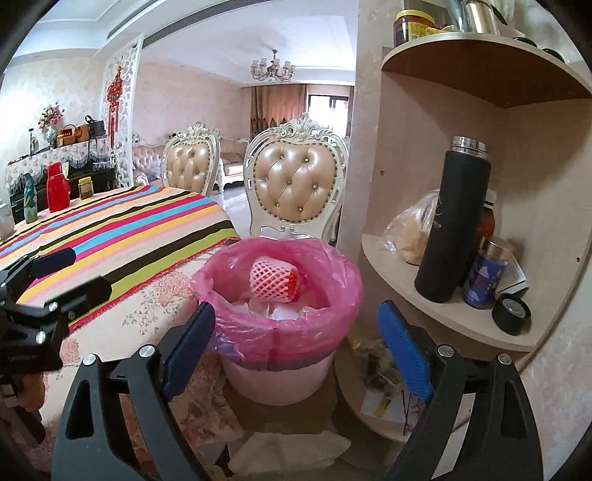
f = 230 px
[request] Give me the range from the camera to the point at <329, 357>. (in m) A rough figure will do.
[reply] 0.31 meters.
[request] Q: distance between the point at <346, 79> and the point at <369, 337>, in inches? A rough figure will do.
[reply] 195 inches.
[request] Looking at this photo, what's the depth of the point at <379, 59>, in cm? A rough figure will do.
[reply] 33 centimeters.
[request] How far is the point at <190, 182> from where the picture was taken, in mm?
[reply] 1341 millimeters.
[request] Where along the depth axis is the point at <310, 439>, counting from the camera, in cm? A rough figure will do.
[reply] 43 centimeters.
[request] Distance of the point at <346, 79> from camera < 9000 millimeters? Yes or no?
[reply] Yes.
